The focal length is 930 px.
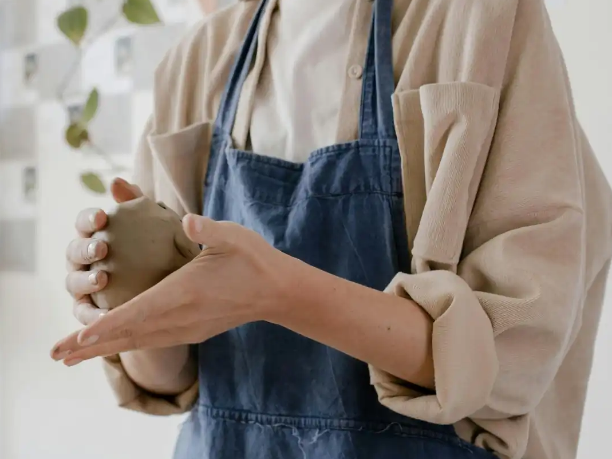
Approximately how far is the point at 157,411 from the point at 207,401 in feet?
0.33

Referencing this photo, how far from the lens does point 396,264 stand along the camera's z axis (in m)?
0.86

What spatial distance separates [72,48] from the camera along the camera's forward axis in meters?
2.27

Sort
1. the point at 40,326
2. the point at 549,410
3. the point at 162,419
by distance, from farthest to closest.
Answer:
the point at 40,326, the point at 162,419, the point at 549,410

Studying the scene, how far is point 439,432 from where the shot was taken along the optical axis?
84cm

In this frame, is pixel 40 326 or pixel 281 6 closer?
pixel 281 6

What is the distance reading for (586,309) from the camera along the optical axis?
914mm

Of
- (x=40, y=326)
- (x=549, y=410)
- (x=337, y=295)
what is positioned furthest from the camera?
(x=40, y=326)

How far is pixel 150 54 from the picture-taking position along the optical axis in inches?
81.0

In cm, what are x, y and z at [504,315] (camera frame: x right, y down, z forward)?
(16, 7, 76)

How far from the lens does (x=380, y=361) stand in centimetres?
76

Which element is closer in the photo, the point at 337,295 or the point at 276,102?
the point at 337,295

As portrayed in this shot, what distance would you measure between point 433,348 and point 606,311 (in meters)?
0.57

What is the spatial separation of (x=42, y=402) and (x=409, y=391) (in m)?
1.80

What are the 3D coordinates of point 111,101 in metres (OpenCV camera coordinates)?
(-0.45, -0.30, 2.15)

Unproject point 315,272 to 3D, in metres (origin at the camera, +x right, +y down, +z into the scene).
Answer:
(0.01, 0.03, 0.74)

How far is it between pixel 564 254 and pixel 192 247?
0.32 metres

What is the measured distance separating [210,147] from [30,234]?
1565mm

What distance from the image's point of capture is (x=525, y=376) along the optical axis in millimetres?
779

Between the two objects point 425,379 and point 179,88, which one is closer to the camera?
point 425,379

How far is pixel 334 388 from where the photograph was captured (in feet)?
2.81

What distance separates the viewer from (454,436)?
2.75 feet

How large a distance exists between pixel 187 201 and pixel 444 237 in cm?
32
